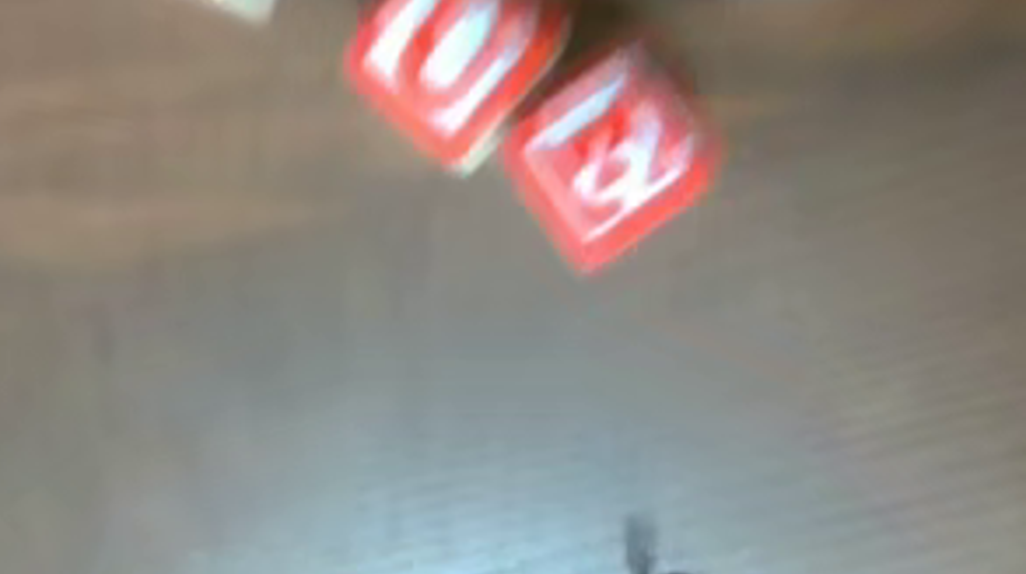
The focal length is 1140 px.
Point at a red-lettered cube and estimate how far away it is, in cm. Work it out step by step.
Position in the image: (607, 155)
Endpoints: (538, 212), (686, 101)
Apparent size = sqrt((686 - 538)**2 + (212 - 101)**2) = 185 px
Actual size ~ 3.5 cm
Depth = focal length * actual size / apparent size = 1140 * 3.5 / 185 = 21.6 cm
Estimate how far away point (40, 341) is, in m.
0.243
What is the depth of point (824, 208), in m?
0.244
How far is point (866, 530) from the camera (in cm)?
24.7
